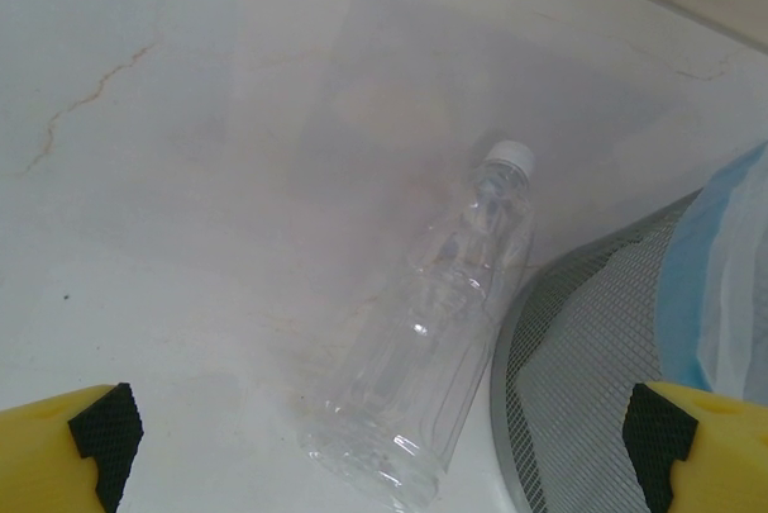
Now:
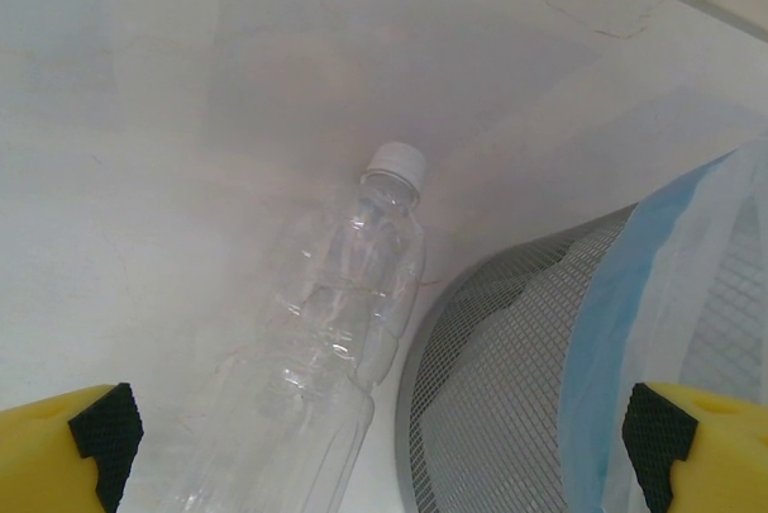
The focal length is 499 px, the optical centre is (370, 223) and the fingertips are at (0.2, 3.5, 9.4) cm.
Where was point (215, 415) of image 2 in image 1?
[353, 347]
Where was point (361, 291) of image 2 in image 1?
[487, 246]
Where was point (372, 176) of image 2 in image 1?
[490, 165]
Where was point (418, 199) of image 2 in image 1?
[527, 186]
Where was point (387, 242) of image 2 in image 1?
[506, 213]
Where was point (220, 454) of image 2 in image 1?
[356, 379]
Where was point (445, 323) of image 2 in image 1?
[538, 297]
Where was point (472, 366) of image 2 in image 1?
[567, 323]
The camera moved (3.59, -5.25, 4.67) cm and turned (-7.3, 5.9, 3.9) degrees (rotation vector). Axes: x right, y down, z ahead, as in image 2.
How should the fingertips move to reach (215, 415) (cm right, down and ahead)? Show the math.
In image 1: (353, 347)
Lens distortion: small
Without the rotation = (353, 347) rotated by (7.3, -5.9, -3.9) degrees = (308, 285)
Shift in y = 285 - 415 = -130 px
Pixels from centre = 285 - 223 = 62 px
Depth = (focal length × move down - pixels from centre × move ahead) / shift = (499 × (-5.25) - 62 × 4.67) / (-130) = (-2619.75 - 289.54) / (-130) = -2909.29 / (-130) = 22.4 cm
Right of the camera = (x - centre x) × depth / focal length = (215 - 370) × 22.4 / 499 = -7.0 cm
Down from the camera = (y - centre y) × depth / focal length = (415 - 223) × 22.4 / 499 = 8.6 cm
From the fingertips = (right, down, depth) - fingertips = (-7.0, 8.6, 22.4) - (0.2, 3.5, 9.4) = (-7.2, 5.1, 13.0) cm
Between the fingers? no
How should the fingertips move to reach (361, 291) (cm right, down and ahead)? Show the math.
In image 1: (487, 246)
Lens distortion: small
Without the rotation = (487, 246) rotated by (7.3, -5.9, -3.9) degrees = (433, 176)
Shift in y = 176 - 291 = -115 px
Pixels from centre = 176 - 223 = -47 px
Depth = (focal length × move down - pixels from centre × move ahead) / shift = (499 × (-5.25) - (-47) × 4.67) / (-115) = (-2619.75 - (-219.49)) / (-115) = -2400.26 / (-115) = 20.9 cm
Right of the camera = (x - centre x) × depth / focal length = (361 - 370) × 20.9 / 499 = -0.4 cm
Down from the camera = (y - centre y) × depth / focal length = (291 - 223) × 20.9 / 499 = 2.8 cm
From the fingertips = (right, down, depth) - fingertips = (-0.4, 2.8, 20.9) - (0.2, 3.5, 9.4) = (-0.6, -0.7, 11.5) cm
Between the fingers? no
